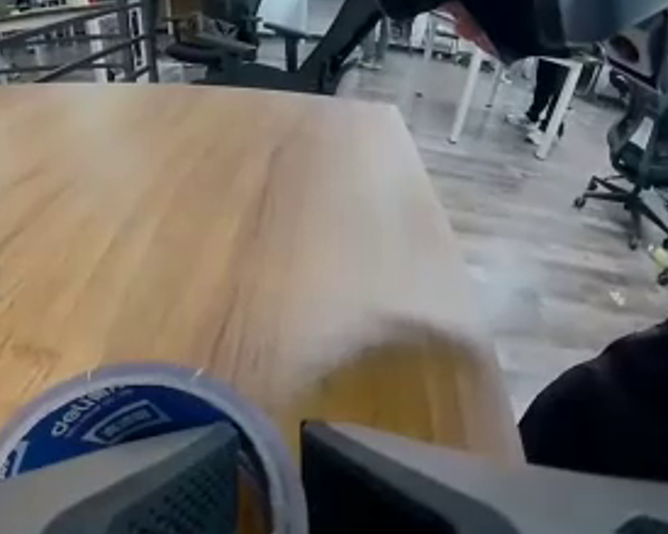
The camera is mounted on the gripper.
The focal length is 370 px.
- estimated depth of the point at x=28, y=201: 217 millimetres.
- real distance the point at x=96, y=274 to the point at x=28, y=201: 115 millimetres.
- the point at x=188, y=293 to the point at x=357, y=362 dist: 94 millimetres.
